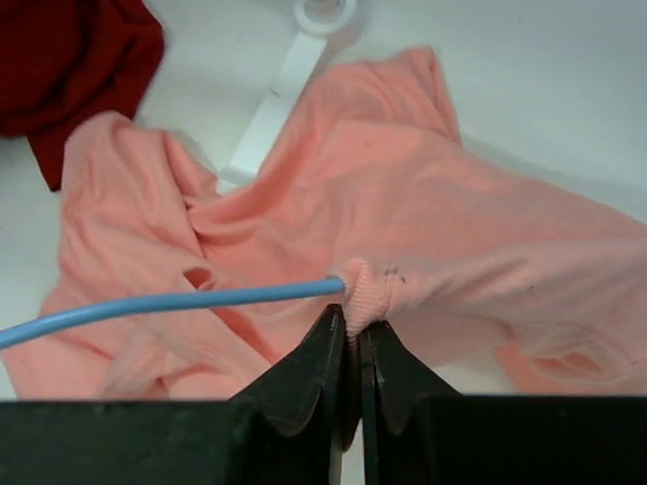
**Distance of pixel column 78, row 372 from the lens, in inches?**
15.5 inches

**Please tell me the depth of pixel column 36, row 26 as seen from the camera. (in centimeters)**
45.7 centimeters

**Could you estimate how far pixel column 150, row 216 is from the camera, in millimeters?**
425 millimeters

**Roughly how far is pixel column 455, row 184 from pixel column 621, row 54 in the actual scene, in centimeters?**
20.3 centimeters

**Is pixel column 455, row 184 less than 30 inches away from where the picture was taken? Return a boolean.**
True

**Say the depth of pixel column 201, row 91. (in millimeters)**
478 millimeters

